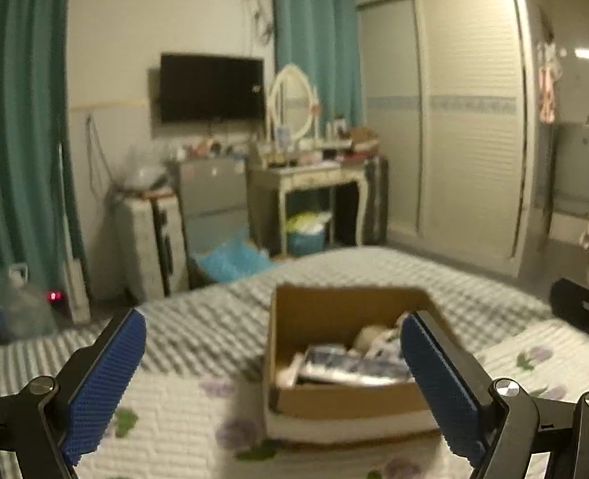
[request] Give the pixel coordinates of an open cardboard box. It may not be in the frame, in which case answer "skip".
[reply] 345,406
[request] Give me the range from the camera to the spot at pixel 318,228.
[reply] Close to 231 centimetres.
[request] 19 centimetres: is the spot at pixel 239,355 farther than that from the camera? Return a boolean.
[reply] true
